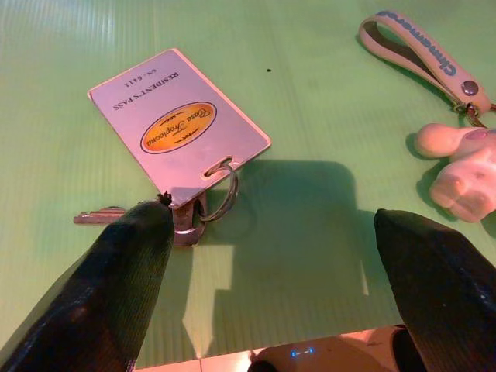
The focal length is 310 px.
Which side of the frame should the arm head for if it wants to avoid the plush keychain: left or right? Return JSON.
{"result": "left"}
To put a marker next to the plush keychain on the side farthest from the tag at pixel (180, 127), should it go on the right or left of the plush keychain in the photo? Return JSON.
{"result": "right"}
If the image is read out row by row starting from the top, is the plush keychain reached before the tag at pixel (180, 127)? Return JSON.
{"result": "no"}
